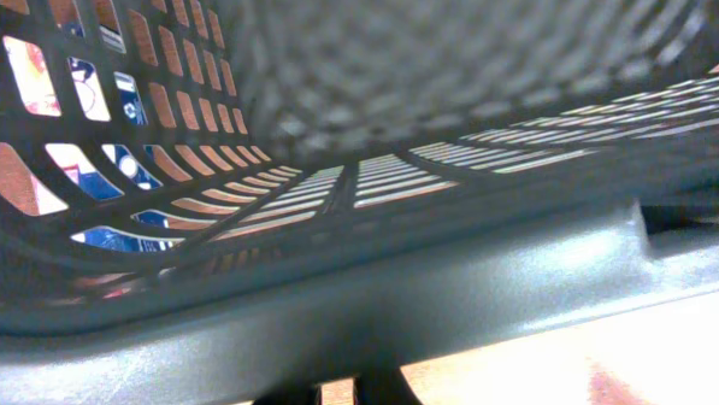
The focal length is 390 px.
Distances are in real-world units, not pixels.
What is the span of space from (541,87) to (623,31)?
2.80 inches

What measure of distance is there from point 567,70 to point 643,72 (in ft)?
0.181

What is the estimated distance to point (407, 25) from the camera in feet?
0.967

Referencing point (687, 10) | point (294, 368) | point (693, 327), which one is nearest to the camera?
point (294, 368)

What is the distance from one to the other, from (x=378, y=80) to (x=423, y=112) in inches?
1.65

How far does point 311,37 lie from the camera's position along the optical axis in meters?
0.297

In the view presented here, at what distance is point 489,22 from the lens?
29.3 centimetres

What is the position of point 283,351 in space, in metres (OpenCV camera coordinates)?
(-0.012, 0.024, 0.061)

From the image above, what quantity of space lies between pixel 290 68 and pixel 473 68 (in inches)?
5.47

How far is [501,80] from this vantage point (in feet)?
0.968

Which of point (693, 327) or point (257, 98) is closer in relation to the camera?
point (257, 98)

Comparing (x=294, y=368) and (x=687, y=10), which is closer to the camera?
(x=294, y=368)

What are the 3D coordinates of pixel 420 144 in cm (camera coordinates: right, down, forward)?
(4.7, -4.5, 30.0)

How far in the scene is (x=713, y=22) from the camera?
11.14 inches

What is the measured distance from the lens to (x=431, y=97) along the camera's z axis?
29.8 centimetres

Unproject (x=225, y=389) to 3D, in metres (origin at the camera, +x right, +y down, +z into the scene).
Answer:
(-0.022, 0.030, 0.063)

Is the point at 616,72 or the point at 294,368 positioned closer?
the point at 294,368

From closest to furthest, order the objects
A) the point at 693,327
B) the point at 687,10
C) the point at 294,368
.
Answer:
1. the point at 294,368
2. the point at 687,10
3. the point at 693,327

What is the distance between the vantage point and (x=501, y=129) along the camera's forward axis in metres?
0.294

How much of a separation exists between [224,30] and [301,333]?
297 millimetres

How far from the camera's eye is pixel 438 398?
34.4 centimetres

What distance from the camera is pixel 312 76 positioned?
0.982 feet

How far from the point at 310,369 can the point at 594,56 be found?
323mm
